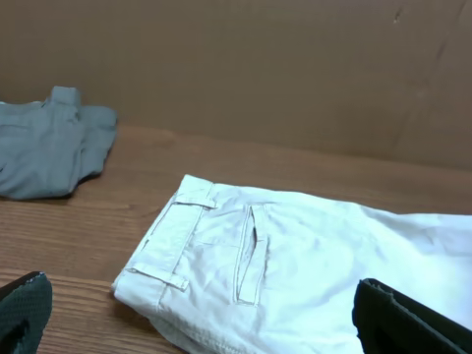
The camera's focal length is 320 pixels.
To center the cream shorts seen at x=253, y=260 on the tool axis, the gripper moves 1.9 in to the right and 5.2 in down.
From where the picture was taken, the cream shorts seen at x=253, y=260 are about 12.0 in away.
